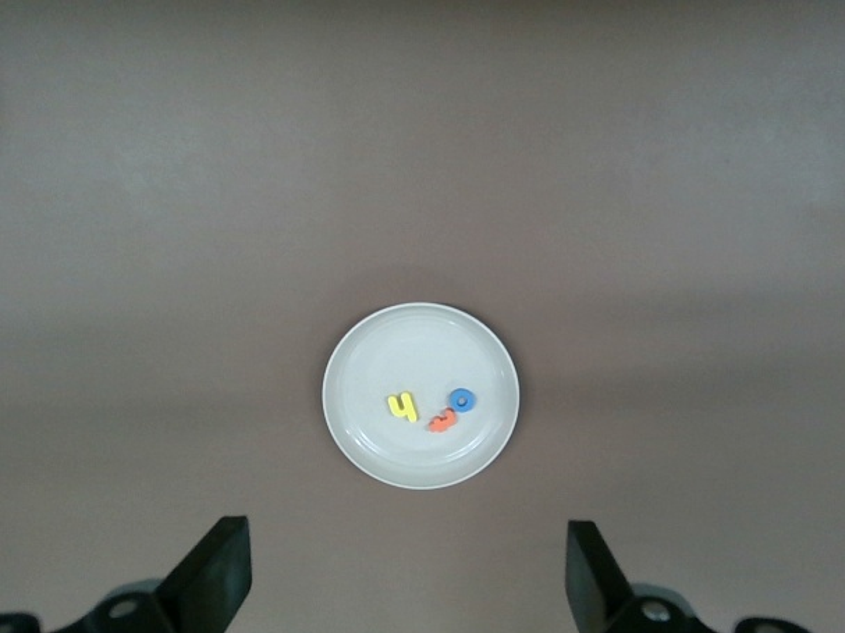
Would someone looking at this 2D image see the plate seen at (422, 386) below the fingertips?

no

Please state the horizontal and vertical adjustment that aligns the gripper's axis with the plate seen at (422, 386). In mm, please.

left 13, down 39

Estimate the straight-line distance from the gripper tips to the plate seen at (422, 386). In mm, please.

400

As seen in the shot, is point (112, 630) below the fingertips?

yes

